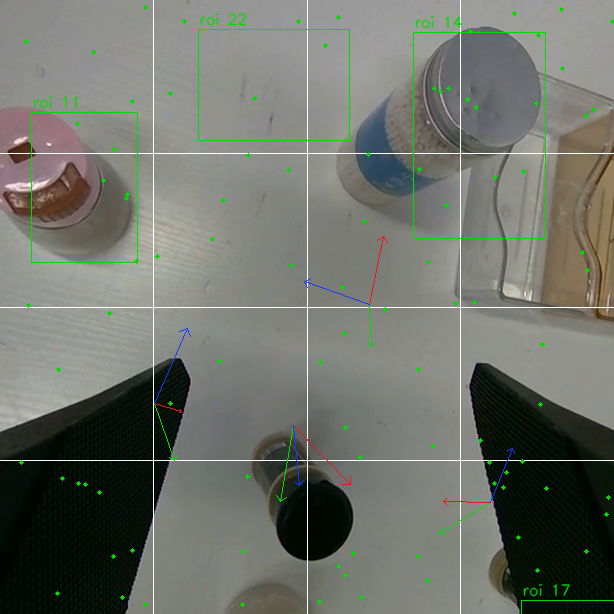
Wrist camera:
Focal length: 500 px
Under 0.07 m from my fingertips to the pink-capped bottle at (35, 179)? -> no
